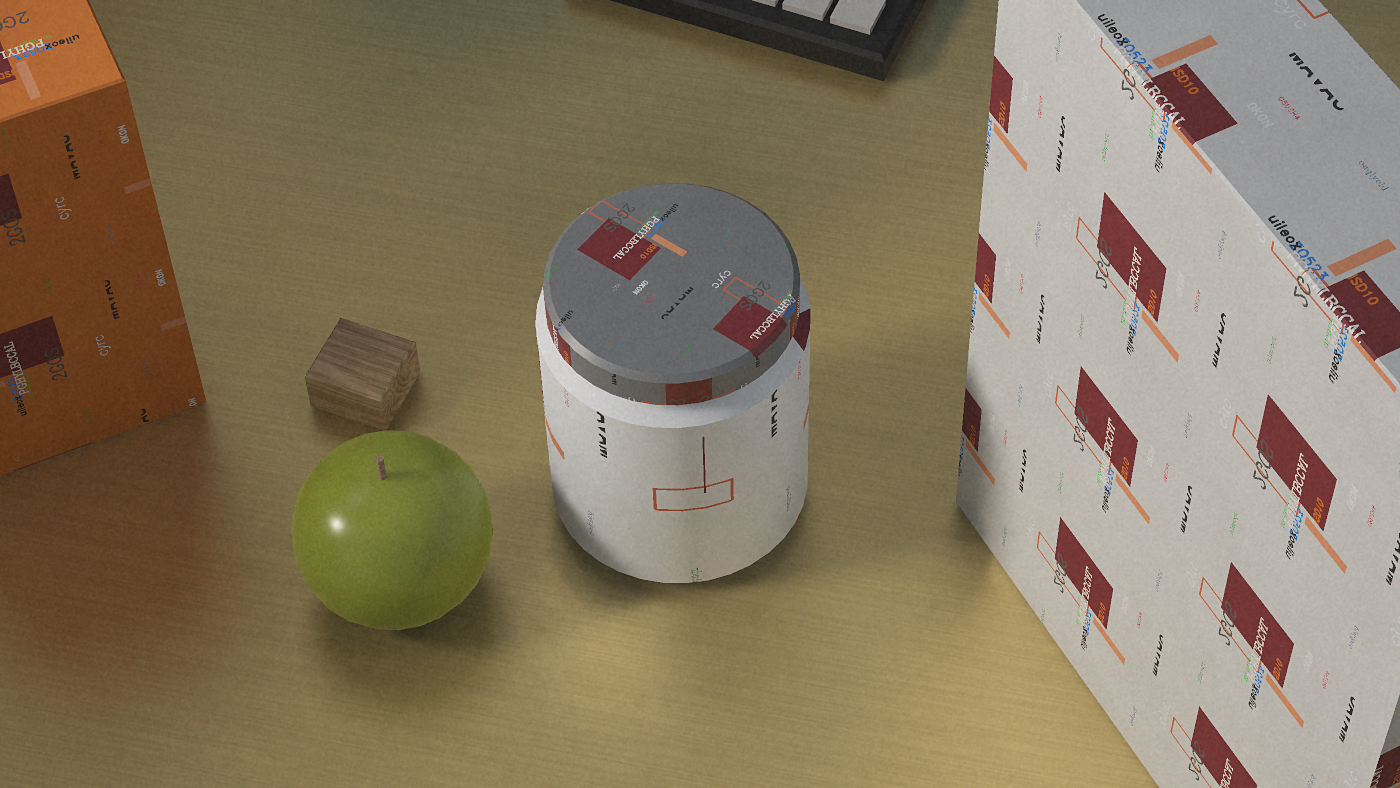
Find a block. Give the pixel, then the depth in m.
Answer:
(362,374), 1.027 m

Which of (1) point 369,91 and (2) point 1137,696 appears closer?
(2) point 1137,696

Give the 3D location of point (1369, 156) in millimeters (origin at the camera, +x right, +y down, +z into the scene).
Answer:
(165, -59, 746)

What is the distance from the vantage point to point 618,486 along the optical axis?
37.44 inches

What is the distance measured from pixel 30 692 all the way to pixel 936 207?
0.36 meters

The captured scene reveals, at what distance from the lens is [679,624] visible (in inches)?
38.82

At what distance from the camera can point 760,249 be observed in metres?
0.94

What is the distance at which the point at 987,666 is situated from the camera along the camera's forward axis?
3.197 ft

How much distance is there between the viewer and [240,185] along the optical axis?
110.2cm

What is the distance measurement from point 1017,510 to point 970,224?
0.514 feet

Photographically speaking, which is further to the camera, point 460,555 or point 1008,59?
point 460,555

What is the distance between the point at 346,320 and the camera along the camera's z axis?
1041 millimetres

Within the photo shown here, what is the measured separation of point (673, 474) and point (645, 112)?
22.3 centimetres

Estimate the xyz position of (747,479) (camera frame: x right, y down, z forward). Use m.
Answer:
(0.015, 0.027, 0.952)

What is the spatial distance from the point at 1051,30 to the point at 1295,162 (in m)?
0.09

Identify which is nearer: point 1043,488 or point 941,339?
point 1043,488

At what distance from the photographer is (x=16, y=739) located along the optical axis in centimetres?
96.5

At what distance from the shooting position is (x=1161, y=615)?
889 mm
